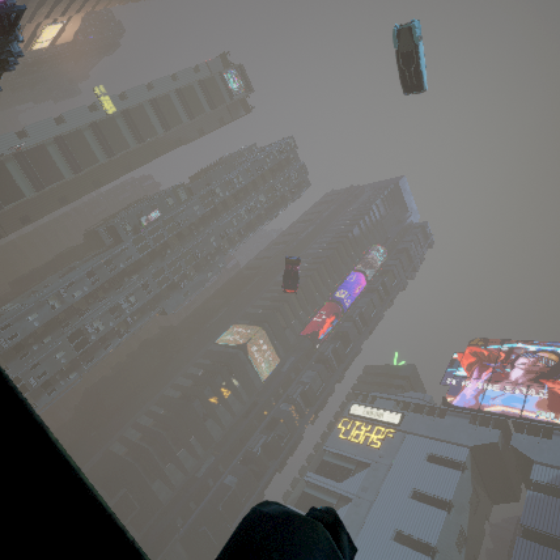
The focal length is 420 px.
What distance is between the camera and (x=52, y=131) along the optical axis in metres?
56.8

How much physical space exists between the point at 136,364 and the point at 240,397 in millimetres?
19433

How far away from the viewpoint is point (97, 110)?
62.0 m

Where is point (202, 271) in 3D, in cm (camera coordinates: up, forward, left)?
(159, 7070, 1363)

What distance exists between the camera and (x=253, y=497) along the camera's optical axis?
223 feet

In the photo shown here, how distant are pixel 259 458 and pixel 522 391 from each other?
134ft

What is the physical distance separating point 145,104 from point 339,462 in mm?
65475

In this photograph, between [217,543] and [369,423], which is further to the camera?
[369,423]

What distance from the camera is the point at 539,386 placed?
217 feet

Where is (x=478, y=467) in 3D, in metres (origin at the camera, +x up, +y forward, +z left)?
(-26.18, 63.89, -27.44)

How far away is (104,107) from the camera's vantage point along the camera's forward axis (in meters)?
62.5

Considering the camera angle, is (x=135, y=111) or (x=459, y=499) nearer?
(x=459, y=499)

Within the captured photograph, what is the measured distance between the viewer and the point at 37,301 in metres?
50.1

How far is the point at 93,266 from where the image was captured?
55.0 meters

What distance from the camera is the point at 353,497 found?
6241 cm

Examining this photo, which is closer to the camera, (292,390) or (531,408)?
(531,408)

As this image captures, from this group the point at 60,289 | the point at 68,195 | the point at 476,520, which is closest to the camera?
the point at 60,289

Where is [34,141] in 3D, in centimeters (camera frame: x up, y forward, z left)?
(1952, 5496, 3479)

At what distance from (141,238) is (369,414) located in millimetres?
47503

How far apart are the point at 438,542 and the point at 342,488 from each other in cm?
1436

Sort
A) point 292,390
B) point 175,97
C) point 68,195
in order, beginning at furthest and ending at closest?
point 292,390 → point 175,97 → point 68,195

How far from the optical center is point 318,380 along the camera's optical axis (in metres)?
82.4

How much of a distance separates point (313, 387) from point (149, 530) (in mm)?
35631
